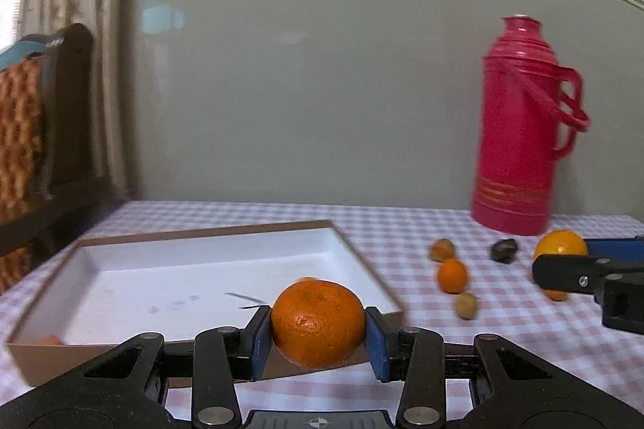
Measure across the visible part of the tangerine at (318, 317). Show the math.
Physical size ≈ 3.7 cm
Endpoints: (318, 279), (318, 368)
Size in the image = 368 - 279 = 89 px
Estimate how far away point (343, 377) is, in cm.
25.1
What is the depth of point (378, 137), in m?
0.627
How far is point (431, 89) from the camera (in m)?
0.585
